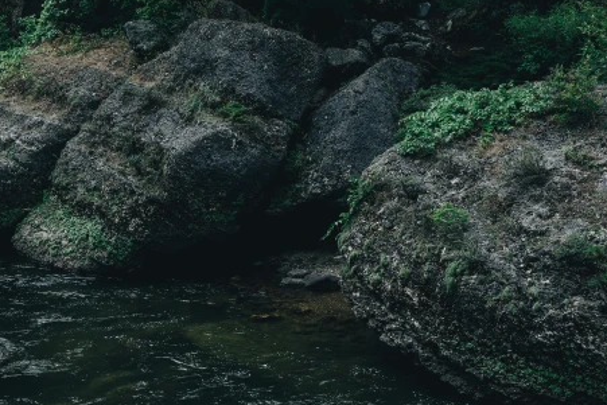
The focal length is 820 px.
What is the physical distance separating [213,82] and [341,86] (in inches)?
101

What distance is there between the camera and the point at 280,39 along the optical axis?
16.6 metres

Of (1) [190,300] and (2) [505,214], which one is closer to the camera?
(2) [505,214]

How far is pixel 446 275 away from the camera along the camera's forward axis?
10.9 meters

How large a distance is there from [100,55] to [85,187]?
4115mm

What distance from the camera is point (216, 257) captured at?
1624cm

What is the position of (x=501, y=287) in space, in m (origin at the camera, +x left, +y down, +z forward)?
(-2.58, 1.11, 10.52)

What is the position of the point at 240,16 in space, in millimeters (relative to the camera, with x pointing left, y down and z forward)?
(1349, -3997, 17908)

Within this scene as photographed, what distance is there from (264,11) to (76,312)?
25.6 ft

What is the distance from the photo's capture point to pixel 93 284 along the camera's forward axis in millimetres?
15312

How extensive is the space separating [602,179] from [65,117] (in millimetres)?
11584

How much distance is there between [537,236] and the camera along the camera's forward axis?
424 inches

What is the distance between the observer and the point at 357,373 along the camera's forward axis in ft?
37.8

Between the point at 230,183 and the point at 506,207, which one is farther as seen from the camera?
the point at 230,183

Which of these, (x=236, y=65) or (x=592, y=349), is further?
(x=236, y=65)

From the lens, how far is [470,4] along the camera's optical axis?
59.6 ft

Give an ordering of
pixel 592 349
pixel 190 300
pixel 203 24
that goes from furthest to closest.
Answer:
pixel 203 24
pixel 190 300
pixel 592 349

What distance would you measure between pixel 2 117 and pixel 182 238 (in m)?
5.89

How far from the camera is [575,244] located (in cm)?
1025

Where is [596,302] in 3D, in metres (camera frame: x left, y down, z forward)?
(-3.62, 1.23, 9.86)

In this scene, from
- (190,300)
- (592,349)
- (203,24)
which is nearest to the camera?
(592,349)

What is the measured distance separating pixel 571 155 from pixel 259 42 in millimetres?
7302

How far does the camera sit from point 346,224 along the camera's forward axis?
42.7ft
